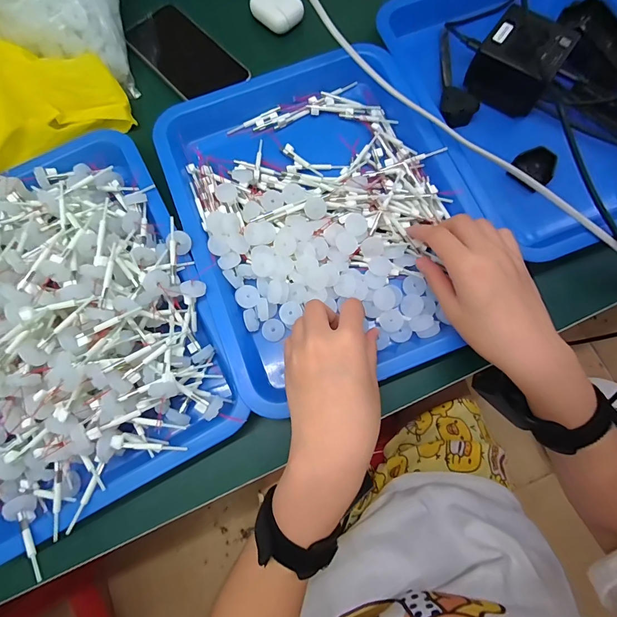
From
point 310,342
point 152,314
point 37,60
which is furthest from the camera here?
point 37,60

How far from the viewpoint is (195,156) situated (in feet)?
1.228

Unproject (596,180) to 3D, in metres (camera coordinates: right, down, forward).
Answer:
(0.331, -0.147, 0.409)

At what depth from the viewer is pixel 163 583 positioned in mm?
1020

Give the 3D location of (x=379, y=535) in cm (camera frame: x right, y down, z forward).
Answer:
(8.3, 26.5, 41.6)

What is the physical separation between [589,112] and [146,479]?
1.822 feet

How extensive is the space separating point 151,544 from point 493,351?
1.156 metres

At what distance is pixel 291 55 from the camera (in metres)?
0.414

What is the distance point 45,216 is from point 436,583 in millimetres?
536

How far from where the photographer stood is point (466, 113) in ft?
1.197

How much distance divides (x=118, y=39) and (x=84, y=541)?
48.9 cm

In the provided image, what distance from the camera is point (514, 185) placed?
362 mm

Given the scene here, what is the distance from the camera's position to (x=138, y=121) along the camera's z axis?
1.296 feet

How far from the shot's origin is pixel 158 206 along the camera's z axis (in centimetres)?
34.1

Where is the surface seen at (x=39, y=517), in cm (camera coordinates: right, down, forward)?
(-21.6, 16.8, 28.6)

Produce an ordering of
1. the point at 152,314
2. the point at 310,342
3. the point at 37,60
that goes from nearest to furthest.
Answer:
the point at 310,342 → the point at 152,314 → the point at 37,60

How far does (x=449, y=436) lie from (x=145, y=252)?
49.2 centimetres

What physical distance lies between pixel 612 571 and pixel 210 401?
1.150ft

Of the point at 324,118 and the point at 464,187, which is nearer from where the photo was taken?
the point at 464,187

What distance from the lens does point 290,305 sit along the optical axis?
32.5 cm

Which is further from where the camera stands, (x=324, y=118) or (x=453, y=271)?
(x=324, y=118)

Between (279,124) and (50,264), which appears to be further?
(279,124)

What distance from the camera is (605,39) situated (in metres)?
0.387
